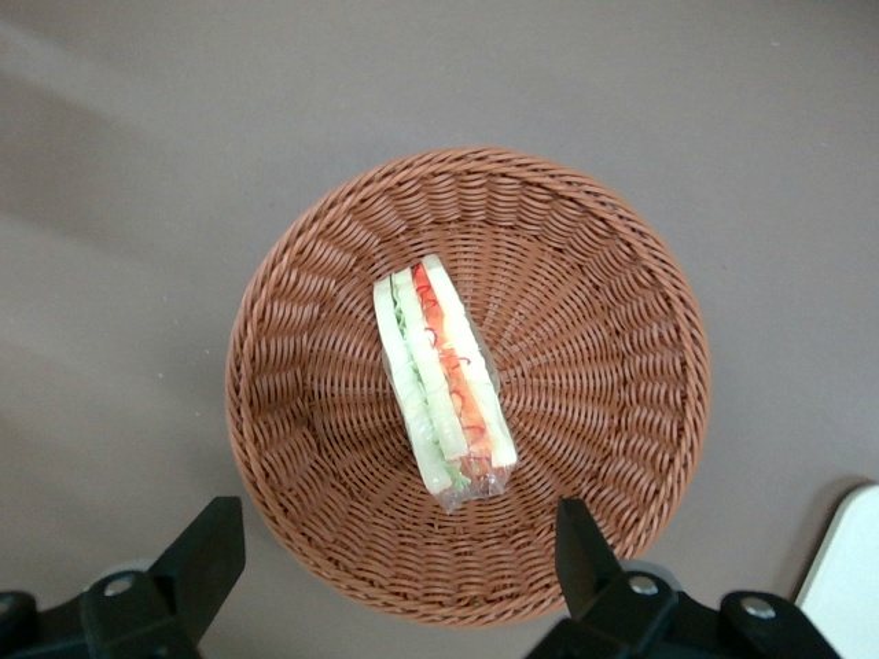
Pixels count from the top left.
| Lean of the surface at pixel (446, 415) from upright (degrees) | 50 |
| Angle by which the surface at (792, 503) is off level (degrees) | 0 |
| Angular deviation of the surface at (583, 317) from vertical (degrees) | 81 |
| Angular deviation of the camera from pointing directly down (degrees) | 4 |
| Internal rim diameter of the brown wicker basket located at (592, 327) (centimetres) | 27.3 |
